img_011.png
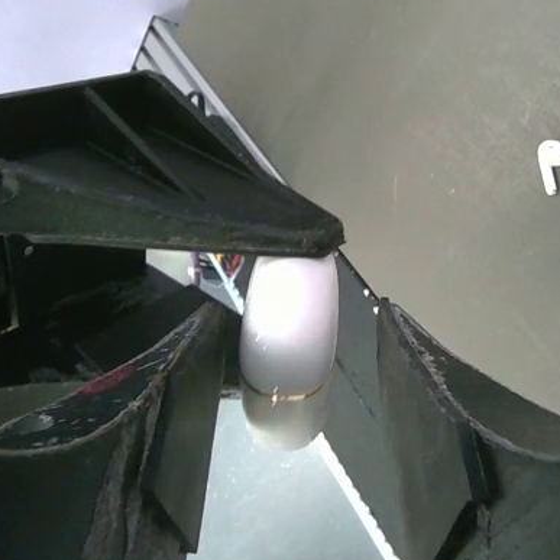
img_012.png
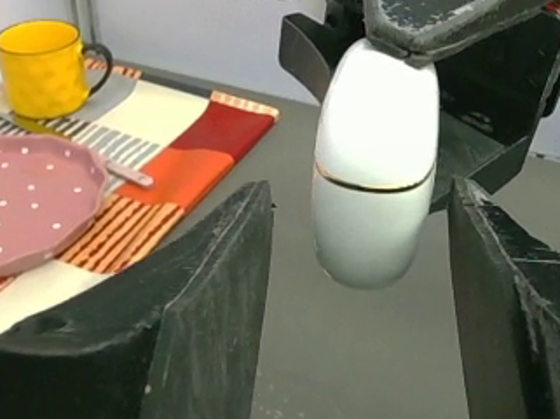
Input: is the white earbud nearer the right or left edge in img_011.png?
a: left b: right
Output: b
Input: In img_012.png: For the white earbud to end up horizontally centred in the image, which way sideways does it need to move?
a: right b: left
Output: b
